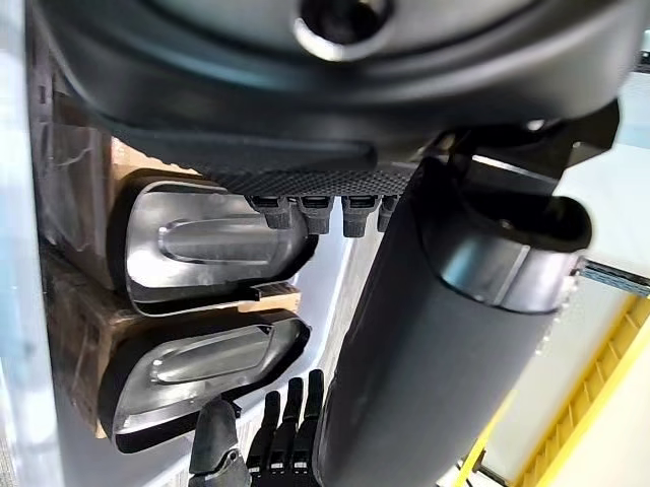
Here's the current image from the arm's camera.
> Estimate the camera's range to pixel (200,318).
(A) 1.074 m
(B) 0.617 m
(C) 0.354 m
C
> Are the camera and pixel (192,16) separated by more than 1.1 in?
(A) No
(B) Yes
B
